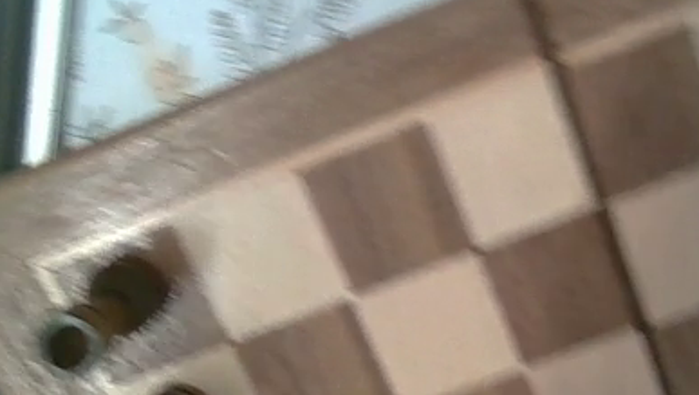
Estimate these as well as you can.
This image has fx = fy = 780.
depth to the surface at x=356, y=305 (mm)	174
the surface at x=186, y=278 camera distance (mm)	177
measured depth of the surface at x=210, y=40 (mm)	190
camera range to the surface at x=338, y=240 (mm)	171
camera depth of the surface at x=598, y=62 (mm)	156
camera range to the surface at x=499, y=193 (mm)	165
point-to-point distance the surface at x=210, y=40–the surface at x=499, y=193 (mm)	78
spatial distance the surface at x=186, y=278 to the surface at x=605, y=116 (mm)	98
